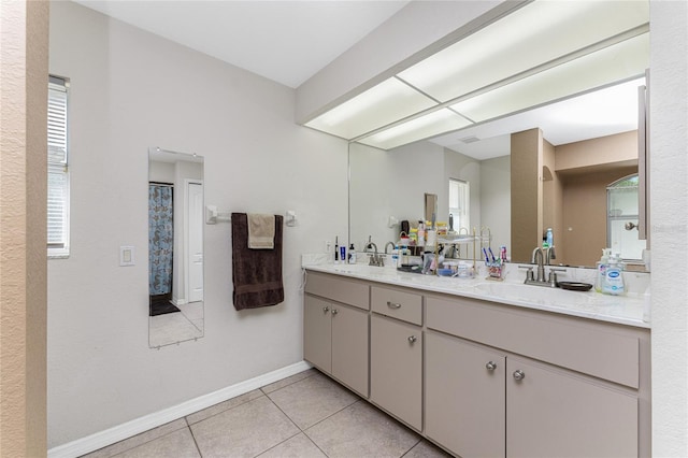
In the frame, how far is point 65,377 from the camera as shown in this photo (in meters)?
1.46

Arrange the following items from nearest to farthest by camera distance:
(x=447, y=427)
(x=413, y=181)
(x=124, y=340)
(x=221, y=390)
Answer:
(x=447, y=427) < (x=124, y=340) < (x=221, y=390) < (x=413, y=181)

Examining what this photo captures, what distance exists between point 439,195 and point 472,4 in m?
1.20

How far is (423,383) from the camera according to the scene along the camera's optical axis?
1.48 meters

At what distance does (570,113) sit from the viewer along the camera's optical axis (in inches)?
62.2

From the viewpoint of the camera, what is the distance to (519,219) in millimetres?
1760

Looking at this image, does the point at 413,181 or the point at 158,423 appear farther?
the point at 413,181

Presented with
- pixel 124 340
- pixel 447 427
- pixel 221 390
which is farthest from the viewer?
pixel 221 390

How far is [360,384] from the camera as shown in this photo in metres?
1.85

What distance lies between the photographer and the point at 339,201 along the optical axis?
2717 mm

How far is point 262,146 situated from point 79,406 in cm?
198

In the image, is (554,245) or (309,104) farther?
(309,104)

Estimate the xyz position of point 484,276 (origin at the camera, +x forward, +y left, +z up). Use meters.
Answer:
(1.81, -0.94, -0.32)

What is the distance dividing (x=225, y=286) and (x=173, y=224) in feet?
1.85

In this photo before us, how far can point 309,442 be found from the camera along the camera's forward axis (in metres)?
1.57

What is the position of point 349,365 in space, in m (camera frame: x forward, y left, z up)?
(1.94, -0.04, -0.97)

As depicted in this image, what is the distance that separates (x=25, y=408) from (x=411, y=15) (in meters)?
2.09

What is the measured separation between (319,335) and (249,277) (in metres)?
0.74

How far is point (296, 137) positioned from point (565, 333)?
2.26 metres

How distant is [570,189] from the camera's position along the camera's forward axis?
5.20 feet

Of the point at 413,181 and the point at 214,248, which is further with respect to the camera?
the point at 413,181

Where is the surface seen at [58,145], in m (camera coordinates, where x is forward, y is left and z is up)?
(1.47, 1.54, 0.45)

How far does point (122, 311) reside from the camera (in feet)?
5.34
